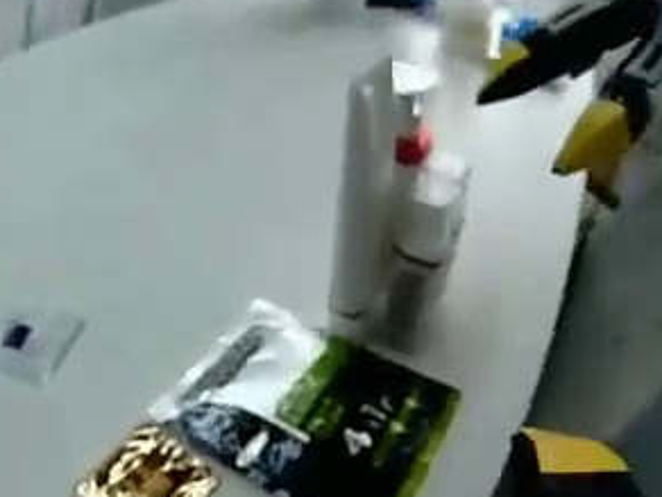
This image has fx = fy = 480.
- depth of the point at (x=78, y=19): 117 cm
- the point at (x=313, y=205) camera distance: 44 cm
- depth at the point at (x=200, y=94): 63 cm
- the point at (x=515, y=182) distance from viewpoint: 49 cm
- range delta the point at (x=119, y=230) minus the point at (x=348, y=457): 14 cm
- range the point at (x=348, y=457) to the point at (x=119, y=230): 28 cm
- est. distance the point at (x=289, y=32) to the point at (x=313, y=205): 60 cm
